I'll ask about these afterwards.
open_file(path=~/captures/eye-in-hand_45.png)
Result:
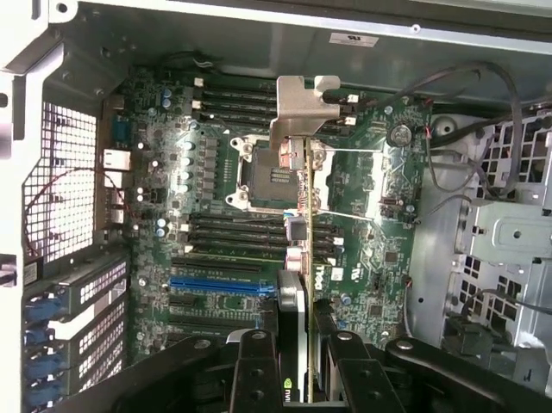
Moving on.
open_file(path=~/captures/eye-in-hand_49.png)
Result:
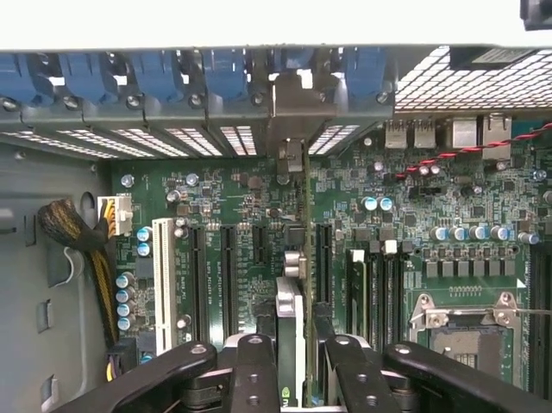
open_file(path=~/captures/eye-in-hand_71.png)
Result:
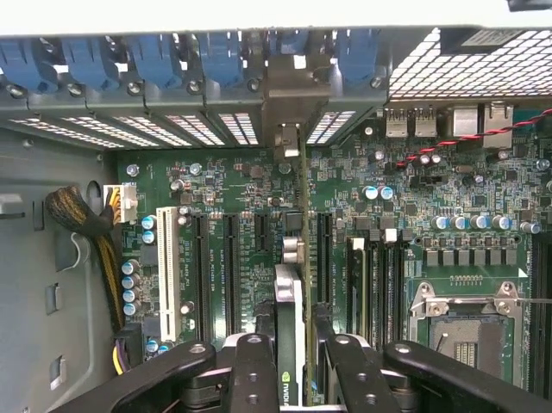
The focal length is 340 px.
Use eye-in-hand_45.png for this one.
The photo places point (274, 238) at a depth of 34.1 cm.
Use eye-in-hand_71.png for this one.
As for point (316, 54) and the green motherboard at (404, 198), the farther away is the green motherboard at (404, 198).
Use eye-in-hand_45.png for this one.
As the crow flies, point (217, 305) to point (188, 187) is 12.4 cm.
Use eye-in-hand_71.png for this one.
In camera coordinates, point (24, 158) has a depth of 15.1 cm.
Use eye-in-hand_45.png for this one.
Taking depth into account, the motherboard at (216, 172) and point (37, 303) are 18.0 cm apart.
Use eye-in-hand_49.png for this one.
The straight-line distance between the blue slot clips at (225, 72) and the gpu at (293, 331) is 9.9 cm.
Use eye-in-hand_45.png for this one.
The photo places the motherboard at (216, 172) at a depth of 33.4 cm.
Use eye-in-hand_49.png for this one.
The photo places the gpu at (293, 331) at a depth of 13.6 cm.
